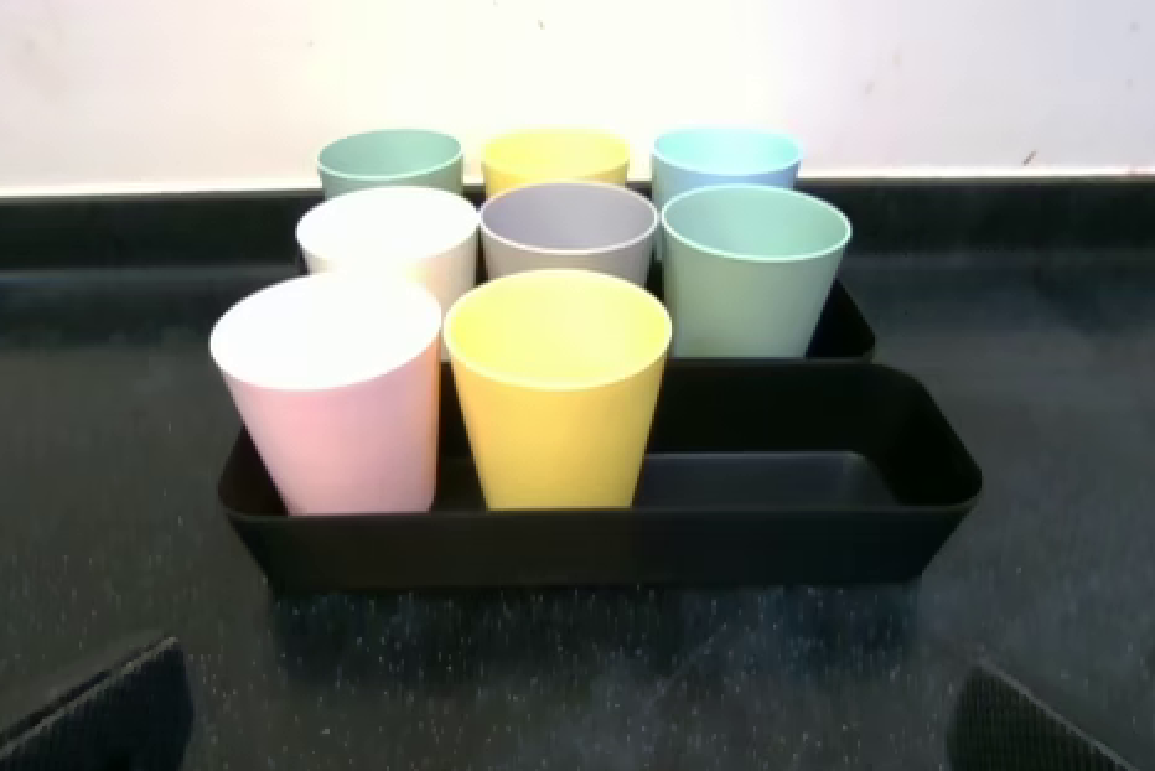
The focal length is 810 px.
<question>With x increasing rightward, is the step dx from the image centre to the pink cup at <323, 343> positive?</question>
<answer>no</answer>
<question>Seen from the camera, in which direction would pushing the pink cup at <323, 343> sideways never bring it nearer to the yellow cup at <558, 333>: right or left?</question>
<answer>left</answer>
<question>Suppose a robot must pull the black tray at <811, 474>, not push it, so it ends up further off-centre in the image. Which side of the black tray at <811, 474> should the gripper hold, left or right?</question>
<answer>right</answer>
